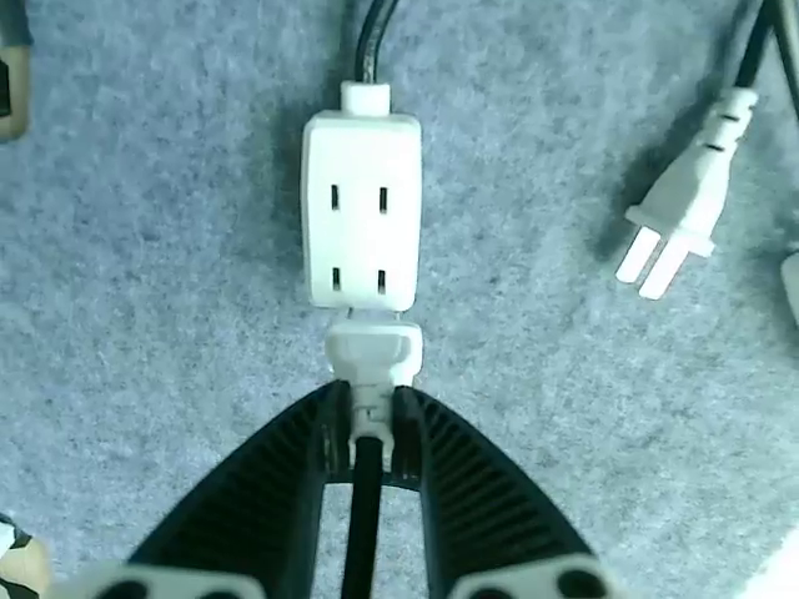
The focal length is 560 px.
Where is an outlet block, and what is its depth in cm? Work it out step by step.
Position in the image: (361, 211)
Opposite edges: (361, 85), (361, 307)
Apparent size = 307 - 85 = 222 px
Real size ≈ 5.6 cm
Depth = focal length · real size / apparent size = 560 · 5.6 / 222 = 14.1 cm
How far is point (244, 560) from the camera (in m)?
0.079
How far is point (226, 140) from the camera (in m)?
0.152
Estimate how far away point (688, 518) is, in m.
0.216
